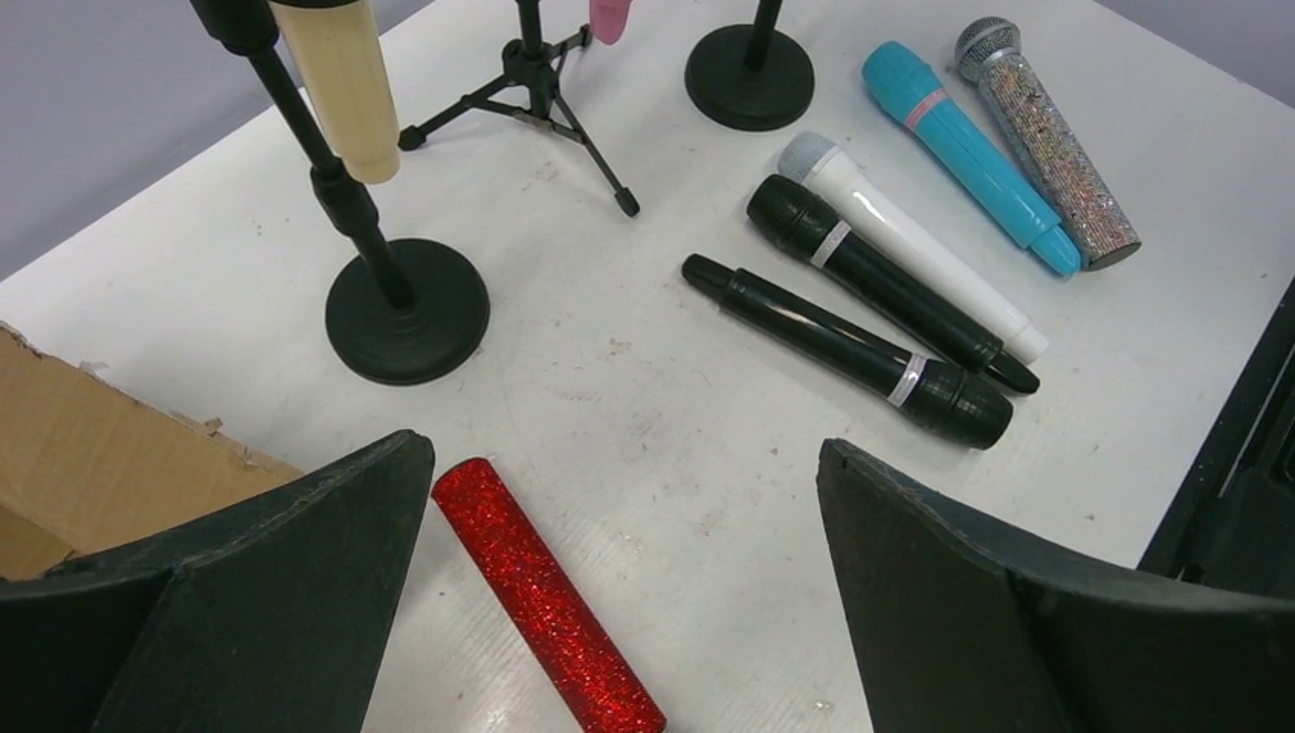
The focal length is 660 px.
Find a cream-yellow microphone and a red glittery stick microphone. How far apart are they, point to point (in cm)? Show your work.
Cream-yellow microphone: pixel (370, 153), depth ≈ 28.8 cm
Red glittery stick microphone: pixel (608, 701), depth ≈ 34.3 cm
Gap in the image plane ≈ 28.6 cm
Depth gap = 34.3 − 28.8 = 5.5 cm
Distance = √(gap in the image plane² + depth gap²) = √(28.6² + 5.5²) = 29.1 cm
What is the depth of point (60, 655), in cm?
5.6
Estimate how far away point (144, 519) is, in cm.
26.2
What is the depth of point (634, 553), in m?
0.410
